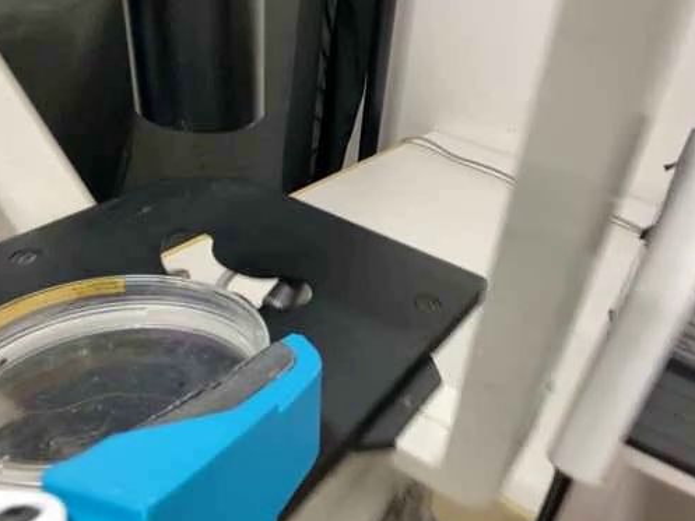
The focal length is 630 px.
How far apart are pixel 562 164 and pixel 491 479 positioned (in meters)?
0.121

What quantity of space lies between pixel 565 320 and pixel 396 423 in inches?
3.31

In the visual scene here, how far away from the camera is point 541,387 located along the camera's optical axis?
20.4 centimetres

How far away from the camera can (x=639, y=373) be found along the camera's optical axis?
0.720ft

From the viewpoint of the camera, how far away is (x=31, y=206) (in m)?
0.311

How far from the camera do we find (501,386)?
20.5 centimetres

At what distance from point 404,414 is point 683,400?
0.140m

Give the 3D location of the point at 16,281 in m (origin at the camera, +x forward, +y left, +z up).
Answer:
(0.256, 0.131, -0.009)

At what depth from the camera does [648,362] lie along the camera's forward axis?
0.218 metres

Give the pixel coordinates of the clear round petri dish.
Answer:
(101, 375)

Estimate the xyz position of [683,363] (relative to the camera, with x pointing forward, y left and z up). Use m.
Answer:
(0.308, -0.167, -0.052)

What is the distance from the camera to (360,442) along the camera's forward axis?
0.228m

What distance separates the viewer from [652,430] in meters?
0.267

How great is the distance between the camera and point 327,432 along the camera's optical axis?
22.0cm

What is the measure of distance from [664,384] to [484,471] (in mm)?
125
